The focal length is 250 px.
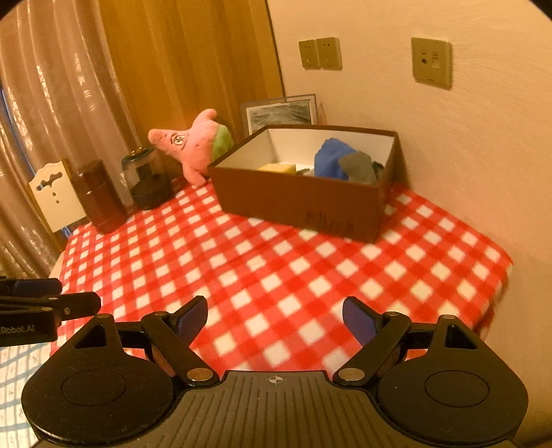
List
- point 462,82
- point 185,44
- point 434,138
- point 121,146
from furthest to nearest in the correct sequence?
point 121,146, point 185,44, point 434,138, point 462,82

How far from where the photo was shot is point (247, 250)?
465 mm

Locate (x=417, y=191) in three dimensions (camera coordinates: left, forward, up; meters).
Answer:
(-0.308, 0.492, 0.103)

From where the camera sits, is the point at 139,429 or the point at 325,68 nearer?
the point at 139,429

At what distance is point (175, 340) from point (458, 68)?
1.613ft

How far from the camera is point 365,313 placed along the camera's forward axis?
104 mm

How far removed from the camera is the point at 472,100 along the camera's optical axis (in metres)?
0.279

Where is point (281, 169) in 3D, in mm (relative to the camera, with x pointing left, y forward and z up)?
(-13, 548, 152)

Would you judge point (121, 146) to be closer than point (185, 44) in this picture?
No

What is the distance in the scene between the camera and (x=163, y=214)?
622 mm

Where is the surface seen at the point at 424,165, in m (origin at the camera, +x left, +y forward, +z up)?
(-0.303, 0.448, 0.151)

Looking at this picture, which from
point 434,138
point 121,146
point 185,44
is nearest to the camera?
point 434,138

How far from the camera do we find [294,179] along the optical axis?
0.404 meters

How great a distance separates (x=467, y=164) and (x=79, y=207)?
5.501 feet

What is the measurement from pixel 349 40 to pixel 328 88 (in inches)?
6.46

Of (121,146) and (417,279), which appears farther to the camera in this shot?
(121,146)

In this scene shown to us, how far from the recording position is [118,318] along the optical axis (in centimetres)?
39.2

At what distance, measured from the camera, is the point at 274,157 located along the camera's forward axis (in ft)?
2.275

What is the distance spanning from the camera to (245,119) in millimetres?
685

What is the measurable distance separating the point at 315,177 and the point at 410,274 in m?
0.208

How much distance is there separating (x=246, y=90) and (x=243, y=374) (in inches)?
33.08

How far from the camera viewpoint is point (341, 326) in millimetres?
318

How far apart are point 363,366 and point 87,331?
88 millimetres
